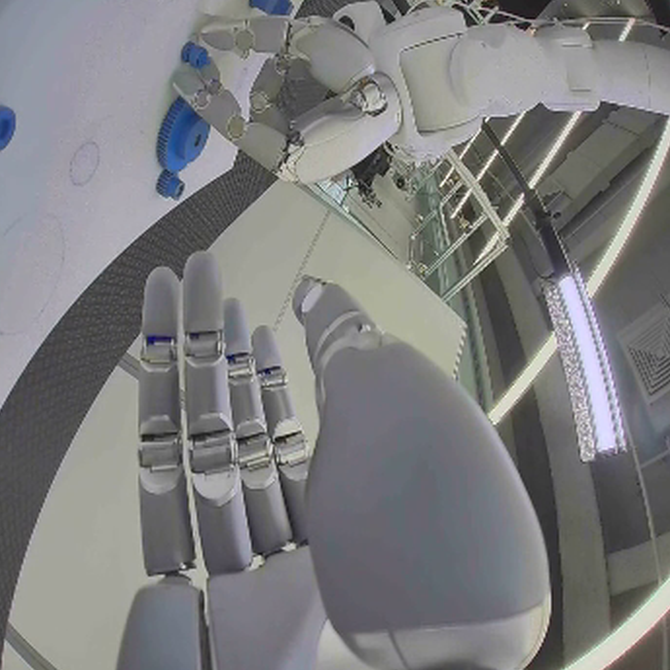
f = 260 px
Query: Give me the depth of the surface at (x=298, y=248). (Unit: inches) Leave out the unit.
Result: 44.9
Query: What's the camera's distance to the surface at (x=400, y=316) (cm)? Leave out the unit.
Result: 126.8
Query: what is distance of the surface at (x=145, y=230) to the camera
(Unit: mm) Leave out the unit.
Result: 216
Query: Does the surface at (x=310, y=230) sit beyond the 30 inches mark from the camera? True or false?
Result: True.
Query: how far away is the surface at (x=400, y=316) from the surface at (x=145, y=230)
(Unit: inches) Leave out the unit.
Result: 45.9
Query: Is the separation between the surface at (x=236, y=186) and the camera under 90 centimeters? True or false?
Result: True.
